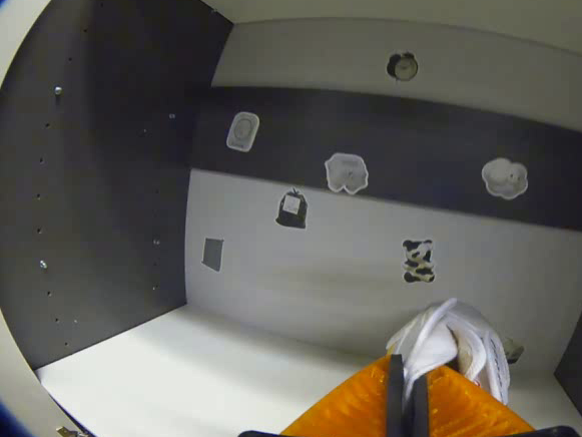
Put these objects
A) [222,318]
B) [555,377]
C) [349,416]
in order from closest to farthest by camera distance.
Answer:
[349,416] → [555,377] → [222,318]

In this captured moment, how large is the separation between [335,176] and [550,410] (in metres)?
0.356

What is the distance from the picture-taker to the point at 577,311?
0.220 m

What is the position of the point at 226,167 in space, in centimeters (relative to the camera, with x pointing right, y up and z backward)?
(-7.7, 6.4, -36.4)

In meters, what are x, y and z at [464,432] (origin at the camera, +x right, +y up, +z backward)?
(0.044, -0.076, -0.066)

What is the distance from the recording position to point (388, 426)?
3.07 inches

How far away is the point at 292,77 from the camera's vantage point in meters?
0.324

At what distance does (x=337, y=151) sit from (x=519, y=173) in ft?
0.595

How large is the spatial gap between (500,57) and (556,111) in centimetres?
8.7

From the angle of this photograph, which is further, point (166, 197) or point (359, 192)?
point (166, 197)

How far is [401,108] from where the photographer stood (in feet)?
0.917

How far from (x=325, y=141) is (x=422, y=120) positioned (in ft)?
0.327

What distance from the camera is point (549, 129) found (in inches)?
8.65

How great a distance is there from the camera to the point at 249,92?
34.7 centimetres

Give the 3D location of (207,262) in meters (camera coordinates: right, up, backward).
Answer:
(-0.107, -0.060, -0.391)

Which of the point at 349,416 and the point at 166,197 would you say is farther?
the point at 166,197

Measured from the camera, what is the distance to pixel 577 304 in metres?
0.220

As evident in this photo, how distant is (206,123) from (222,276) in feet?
0.677

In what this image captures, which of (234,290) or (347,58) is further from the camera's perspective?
(234,290)

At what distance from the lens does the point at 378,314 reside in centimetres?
31.0

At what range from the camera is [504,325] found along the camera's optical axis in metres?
0.257

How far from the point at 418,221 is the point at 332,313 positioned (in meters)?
0.146

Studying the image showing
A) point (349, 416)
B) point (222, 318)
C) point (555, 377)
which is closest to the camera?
point (349, 416)
